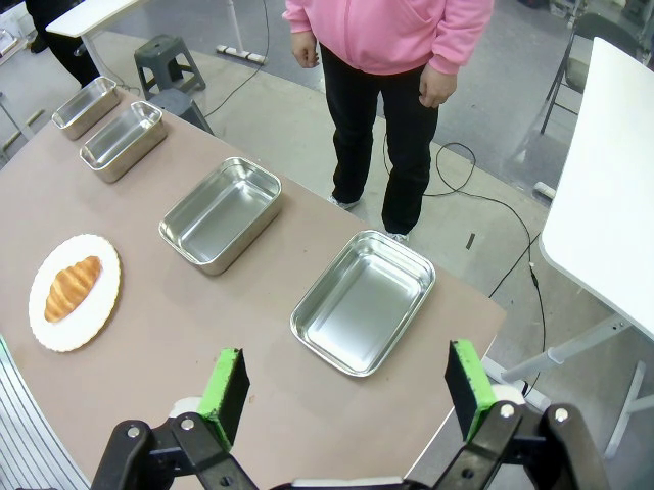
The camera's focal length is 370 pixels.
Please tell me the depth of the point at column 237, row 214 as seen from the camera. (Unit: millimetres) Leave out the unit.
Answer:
599
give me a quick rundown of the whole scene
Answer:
A two-jaw gripper with green-edged fingers is over a brownish table holding several metal containers and a bread roll on a white plate. Someone in a pink top and black pants is standing on the far side. There are white tables, stools, a folding chair and loose cables on the grey floor around it.
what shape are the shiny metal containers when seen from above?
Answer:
They're rectangular with rounded corners.
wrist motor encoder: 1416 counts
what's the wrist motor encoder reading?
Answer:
1416 counts
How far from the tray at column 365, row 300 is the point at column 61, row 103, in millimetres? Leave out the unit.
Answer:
3082
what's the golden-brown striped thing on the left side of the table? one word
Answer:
Croissant
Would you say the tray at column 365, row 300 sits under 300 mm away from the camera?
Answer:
nope
